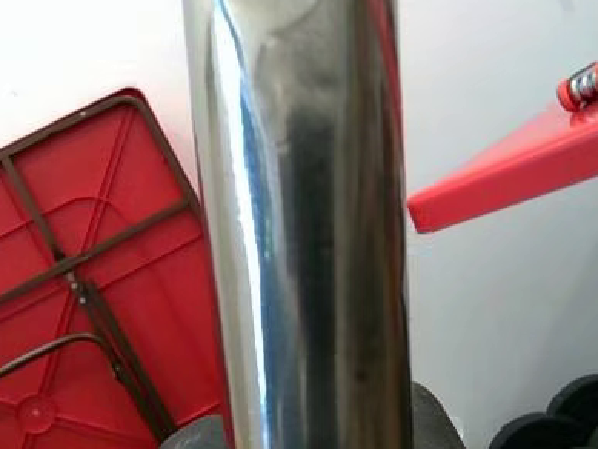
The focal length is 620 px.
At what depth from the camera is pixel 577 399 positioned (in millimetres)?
1153

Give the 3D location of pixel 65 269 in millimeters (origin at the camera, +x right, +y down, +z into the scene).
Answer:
(-408, 78, 1050)

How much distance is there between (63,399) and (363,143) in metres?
1.10

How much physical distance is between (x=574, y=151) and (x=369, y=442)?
42.1 centimetres

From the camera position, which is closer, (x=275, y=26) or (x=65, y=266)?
(x=275, y=26)

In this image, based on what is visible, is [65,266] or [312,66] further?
[65,266]

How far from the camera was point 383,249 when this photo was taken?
6.4 centimetres

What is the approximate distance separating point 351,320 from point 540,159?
1.394ft

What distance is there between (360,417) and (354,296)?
0.040 ft

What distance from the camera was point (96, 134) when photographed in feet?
3.55

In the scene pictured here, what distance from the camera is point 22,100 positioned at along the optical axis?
1060 mm

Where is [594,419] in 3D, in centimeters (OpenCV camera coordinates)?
(52.2, 34.7, 114.1)

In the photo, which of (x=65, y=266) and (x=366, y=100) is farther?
(x=65, y=266)

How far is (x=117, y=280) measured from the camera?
1075 mm

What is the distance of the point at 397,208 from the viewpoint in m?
0.07

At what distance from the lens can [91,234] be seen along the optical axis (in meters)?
1.07

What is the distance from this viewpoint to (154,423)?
1.03m

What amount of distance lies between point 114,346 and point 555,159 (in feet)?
2.67

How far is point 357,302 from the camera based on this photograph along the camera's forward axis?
63mm

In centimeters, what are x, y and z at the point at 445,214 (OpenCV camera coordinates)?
(11.7, -0.7, 52.1)
